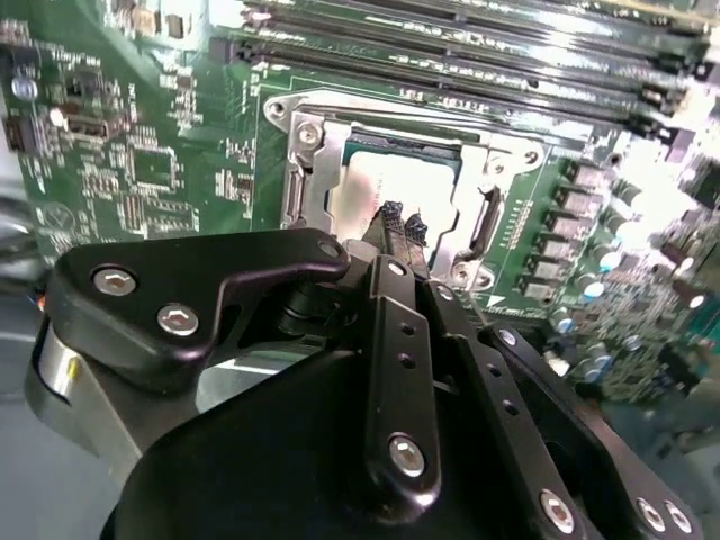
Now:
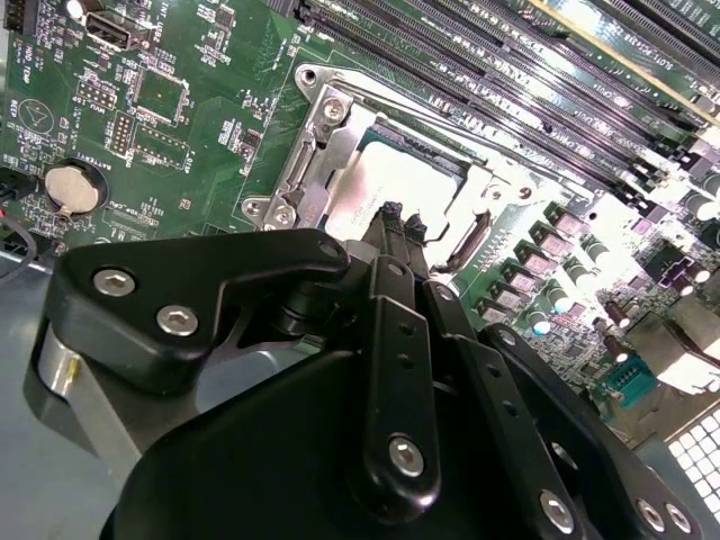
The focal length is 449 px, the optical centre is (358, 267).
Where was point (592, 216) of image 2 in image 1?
[614, 160]
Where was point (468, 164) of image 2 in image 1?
[460, 146]
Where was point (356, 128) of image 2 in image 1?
[335, 145]
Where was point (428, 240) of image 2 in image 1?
[439, 234]
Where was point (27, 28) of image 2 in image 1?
[28, 145]
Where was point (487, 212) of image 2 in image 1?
[495, 187]
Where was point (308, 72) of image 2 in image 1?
[276, 105]
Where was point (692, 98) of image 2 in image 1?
[689, 3]
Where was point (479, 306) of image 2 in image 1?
[520, 284]
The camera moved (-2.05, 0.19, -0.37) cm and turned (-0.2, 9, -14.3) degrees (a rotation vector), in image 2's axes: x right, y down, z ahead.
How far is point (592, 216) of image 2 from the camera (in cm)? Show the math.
In image 1: (614, 160)
Lens distortion: small
With the camera's turn undone = (614, 160) rotated by (0.2, -9, 14.3) degrees = (545, 220)
Disparity in x = 545 − 592 = -47 px
Pixels from centre = 545 − 358 = 187 px
Depth = (focal length × move right − pixels from centre × move ahead) ÷ disparity = (449 × (-2.05) − 187 × (-0.37)) ÷ (-47) = (-920.45 − (-69.19)) ÷ (-47) = -851.26 ÷ (-47) = 18.1 cm
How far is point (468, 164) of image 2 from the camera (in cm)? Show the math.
In image 1: (460, 146)
Lens distortion: small
With the camera's turn undone = (460, 146) rotated by (0.2, -9, 14.3) degrees = (415, 167)
Disparity in x = 415 − 468 = -53 px
Pixels from centre = 415 − 358 = 57 px
Depth = (focal length × move right − pixels from centre × move ahead) ÷ disparity = (449 × (-2.05) − 57 × (-0.37)) ÷ (-53) = (-920.45 − (-21.09)) ÷ (-53) = -899.36 ÷ (-53) = 17.0 cm
